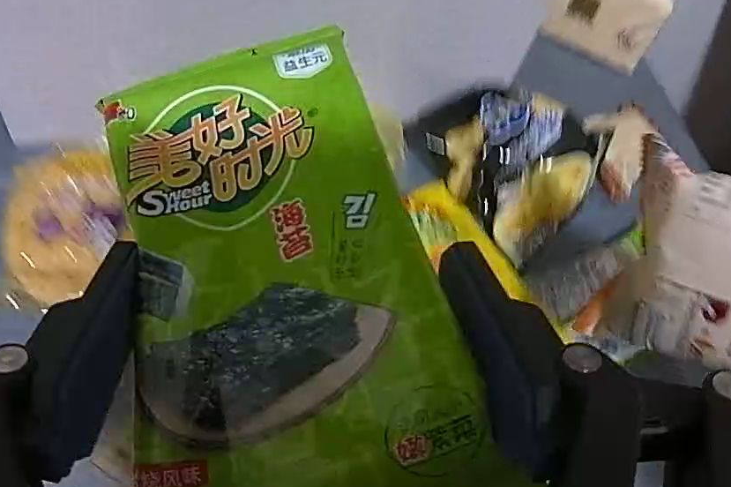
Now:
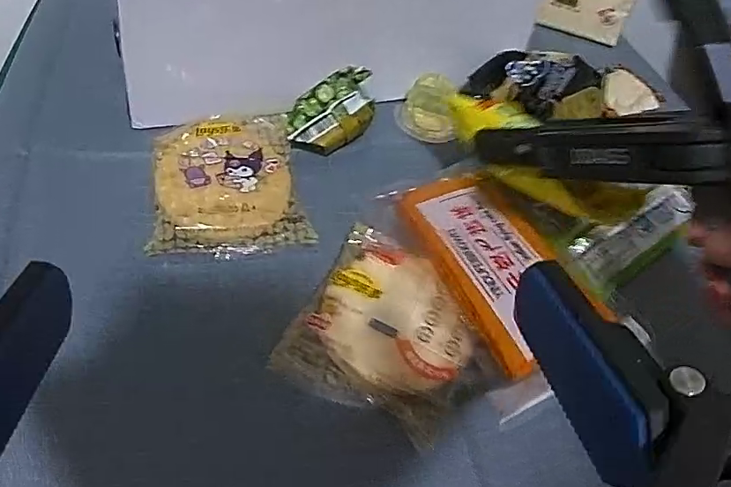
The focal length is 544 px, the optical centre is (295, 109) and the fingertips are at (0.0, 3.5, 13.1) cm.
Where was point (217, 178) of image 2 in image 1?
[71, 231]
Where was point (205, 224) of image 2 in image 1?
[45, 289]
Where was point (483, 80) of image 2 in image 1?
[443, 120]
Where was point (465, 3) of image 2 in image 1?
[426, 23]
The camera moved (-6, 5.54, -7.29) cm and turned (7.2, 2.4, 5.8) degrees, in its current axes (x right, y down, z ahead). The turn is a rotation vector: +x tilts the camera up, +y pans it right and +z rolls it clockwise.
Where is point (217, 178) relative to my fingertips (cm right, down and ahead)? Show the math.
Same point in image 1: (71, 231)
Lens distortion: too large to triangulate
Estimated depth ~ 28.2 cm
Right of the camera = (x - centre x) * depth / focal length = (217 - 295) * 28.2 / 544 = -4.0 cm
Down from the camera = (y - centre y) * depth / focal length = (178 - 109) * 28.2 / 544 = 3.6 cm
From the fingertips = (right, down, depth) - fingertips = (-4.0, 3.6, 28.2) - (0.0, 3.5, 13.1) = (-4.0, 0.1, 15.1) cm
Between the fingers? no
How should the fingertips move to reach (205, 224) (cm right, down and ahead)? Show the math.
Same point in image 1: (45, 289)
Lens distortion: too large to triangulate
Estimated depth ~ 26.0 cm
Right of the camera ~ -4.4 cm
Down from the camera ~ 5.7 cm
From the fingertips = (right, down, depth) - fingertips = (-4.4, 5.7, 26.0) - (0.0, 3.5, 13.1) = (-4.4, 2.2, 12.9) cm
Between the fingers? no
